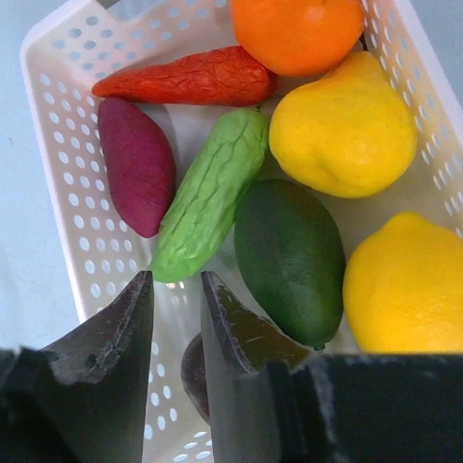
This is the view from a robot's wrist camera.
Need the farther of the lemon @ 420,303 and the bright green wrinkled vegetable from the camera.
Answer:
The bright green wrinkled vegetable
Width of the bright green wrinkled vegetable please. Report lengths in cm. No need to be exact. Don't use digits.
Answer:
Four centimetres
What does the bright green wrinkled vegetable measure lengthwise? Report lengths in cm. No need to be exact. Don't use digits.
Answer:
Twelve centimetres
